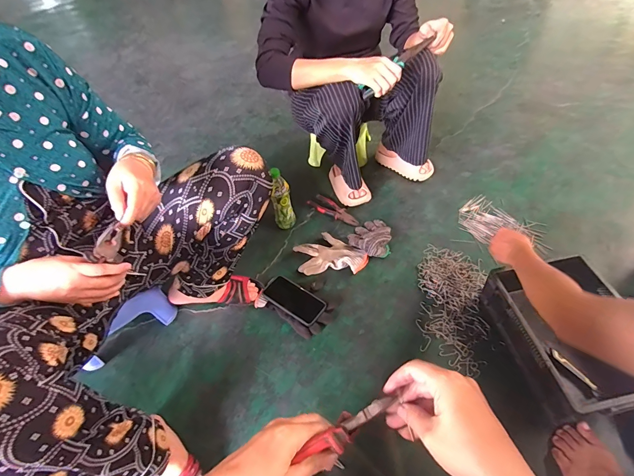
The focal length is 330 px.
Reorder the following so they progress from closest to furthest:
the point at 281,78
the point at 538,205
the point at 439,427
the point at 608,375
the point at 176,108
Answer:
1. the point at 439,427
2. the point at 608,375
3. the point at 281,78
4. the point at 538,205
5. the point at 176,108

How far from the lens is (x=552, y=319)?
0.525 metres

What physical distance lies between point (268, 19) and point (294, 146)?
63.2 centimetres

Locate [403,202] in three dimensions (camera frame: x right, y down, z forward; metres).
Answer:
(0.306, -0.122, 1.150)

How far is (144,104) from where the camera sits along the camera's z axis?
187.8 cm

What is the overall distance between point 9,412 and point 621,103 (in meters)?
2.187

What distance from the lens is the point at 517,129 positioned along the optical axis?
4.515 ft

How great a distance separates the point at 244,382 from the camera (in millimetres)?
791

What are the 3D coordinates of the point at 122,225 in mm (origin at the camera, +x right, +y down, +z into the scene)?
(-299, -18, 533)

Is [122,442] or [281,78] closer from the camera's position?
[122,442]

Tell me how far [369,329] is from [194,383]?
1.459ft

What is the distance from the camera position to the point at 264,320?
0.896 m

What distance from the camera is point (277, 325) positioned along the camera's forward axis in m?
0.881

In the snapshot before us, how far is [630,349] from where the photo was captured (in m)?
0.386

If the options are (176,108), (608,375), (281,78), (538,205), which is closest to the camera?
(608,375)

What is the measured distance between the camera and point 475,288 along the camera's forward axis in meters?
0.896

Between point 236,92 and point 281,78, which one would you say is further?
point 236,92

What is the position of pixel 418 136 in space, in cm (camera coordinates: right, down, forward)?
(32.4, -31.8, 104.7)

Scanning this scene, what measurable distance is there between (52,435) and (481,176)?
1296 millimetres

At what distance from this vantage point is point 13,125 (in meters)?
0.552

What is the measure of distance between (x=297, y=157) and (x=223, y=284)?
731 mm

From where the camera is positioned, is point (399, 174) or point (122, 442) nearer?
point (122, 442)

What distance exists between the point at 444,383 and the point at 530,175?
3.879ft
